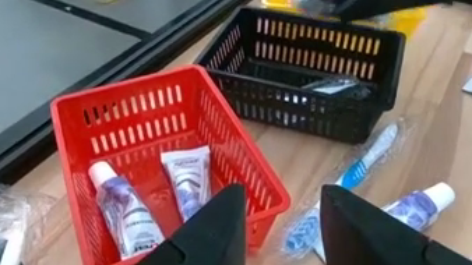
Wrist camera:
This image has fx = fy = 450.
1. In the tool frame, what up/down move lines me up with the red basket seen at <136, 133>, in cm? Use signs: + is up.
-6.7
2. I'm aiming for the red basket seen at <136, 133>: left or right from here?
left
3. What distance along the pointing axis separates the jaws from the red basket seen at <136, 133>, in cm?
23.2
